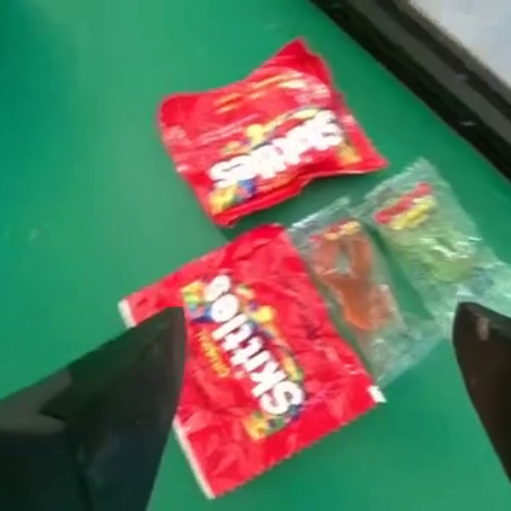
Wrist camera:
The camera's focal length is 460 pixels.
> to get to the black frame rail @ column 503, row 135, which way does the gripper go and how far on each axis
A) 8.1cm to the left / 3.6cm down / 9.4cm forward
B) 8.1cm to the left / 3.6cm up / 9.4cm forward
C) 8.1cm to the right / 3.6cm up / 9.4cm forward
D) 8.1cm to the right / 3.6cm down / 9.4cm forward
C) 8.1cm to the right / 3.6cm up / 9.4cm forward
